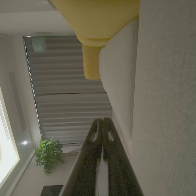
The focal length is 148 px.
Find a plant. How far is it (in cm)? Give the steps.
Position in the image: (47, 154)
Edge pixels: (48, 140), (50, 173)
Size in pixels = √((50 - 48)² + (173 - 140)²) = 33 px
True size ≈ 76.2 cm
Distance from the camera = focal length · true size / size in pixels = 148 · 76.2 / 33 = 341.7 cm
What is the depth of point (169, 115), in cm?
21.8
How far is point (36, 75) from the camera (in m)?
3.708
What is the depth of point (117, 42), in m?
0.780
